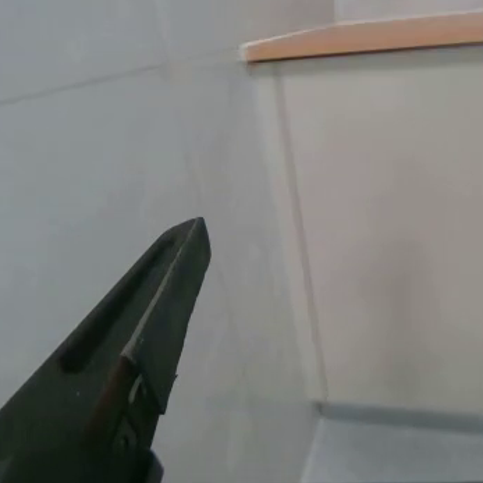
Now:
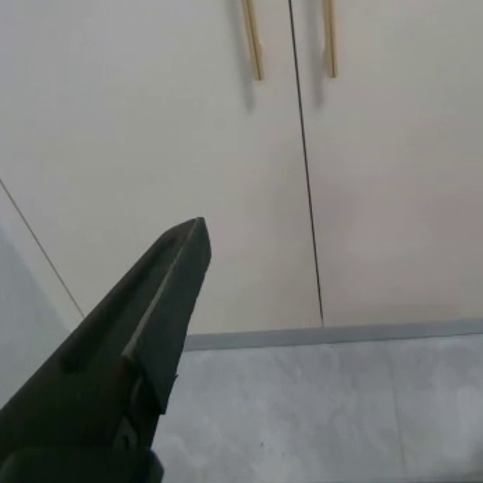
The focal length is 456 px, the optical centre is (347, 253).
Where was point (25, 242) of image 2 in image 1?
[304, 316]
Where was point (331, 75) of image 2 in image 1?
out of view
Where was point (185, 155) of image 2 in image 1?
[460, 255]
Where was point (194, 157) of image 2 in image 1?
[466, 258]
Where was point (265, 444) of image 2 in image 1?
out of view
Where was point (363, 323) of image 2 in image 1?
out of view
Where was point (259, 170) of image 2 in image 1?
out of view
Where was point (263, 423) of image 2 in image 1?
out of view
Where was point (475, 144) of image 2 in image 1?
out of view
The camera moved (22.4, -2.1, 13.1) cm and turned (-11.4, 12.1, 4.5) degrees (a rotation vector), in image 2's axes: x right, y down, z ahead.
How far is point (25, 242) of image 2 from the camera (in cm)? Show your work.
Match in image 1: (304, 316)
Lens distortion: small
Without the rotation = (304, 316) rotated by (11.4, -12.1, -4.5) degrees = (206, 233)
Shift in x = 206 - 25 = 181 px
Pixels from centre = 206 - 347 = -141 px
Depth = (focal length × move right - pixels from centre × move ahead) / shift = (456 × 22.4 - (-141) × 13.1) / 181 = (10214.4 - (-1847.1)) / 181 = 12061.5 / 181 = 66.6 cm
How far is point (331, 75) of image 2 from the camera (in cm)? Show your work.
Match in image 1: out of view, so can't triangulate
Depth by eye ≈ 52.1 cm
